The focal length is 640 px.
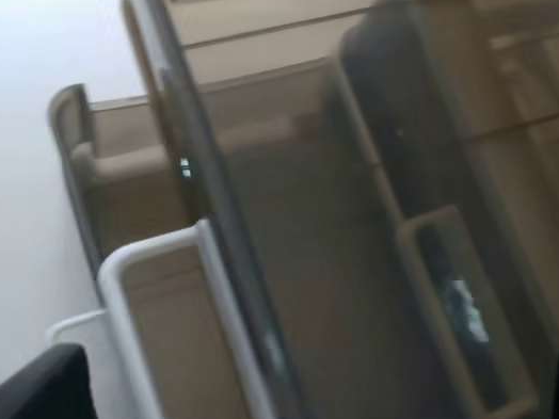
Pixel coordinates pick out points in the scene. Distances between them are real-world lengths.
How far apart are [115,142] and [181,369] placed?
144 millimetres

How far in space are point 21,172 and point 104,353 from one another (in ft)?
0.40

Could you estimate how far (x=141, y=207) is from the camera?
41.1 centimetres

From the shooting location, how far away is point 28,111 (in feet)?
1.34

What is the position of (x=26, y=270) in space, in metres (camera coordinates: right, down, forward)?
(-0.150, 0.036, 0.389)

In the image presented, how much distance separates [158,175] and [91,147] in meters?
0.05

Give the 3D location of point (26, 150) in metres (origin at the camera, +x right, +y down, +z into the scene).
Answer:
(-0.155, -0.036, 0.402)

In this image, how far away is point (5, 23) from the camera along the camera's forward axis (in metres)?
0.41

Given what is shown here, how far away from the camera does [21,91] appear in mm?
409

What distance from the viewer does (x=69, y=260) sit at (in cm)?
39.6

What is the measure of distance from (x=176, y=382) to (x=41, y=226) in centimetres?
12.5

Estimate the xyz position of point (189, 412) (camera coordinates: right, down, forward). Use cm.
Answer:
(-5.4, 12.2, 39.3)

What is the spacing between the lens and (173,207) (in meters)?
0.42

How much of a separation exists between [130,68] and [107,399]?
0.21 m

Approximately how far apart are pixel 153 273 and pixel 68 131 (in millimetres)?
109

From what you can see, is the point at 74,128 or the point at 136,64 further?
the point at 136,64

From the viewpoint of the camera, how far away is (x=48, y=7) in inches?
16.71

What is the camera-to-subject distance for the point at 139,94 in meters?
0.43

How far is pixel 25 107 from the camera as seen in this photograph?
407 mm
